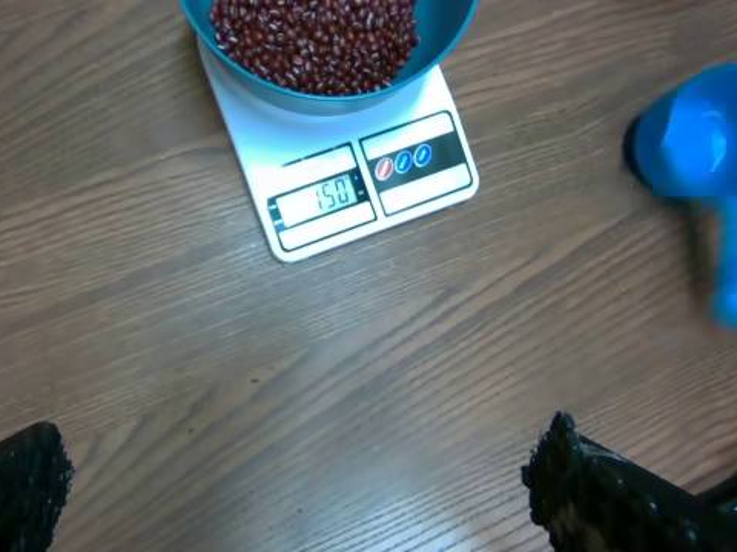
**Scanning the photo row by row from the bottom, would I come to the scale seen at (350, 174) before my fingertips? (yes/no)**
No.

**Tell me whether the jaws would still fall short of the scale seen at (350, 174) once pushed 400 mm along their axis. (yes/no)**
no

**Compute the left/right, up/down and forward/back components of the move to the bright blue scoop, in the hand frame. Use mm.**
I'd say 294 mm to the right, 9 mm up and 297 mm forward.

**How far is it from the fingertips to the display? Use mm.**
Around 256 mm to the display.

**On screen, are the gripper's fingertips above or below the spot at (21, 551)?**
The gripper's fingertips appear above the spot at (21, 551) in the picture.

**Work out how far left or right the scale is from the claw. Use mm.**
27 mm to the right or so.

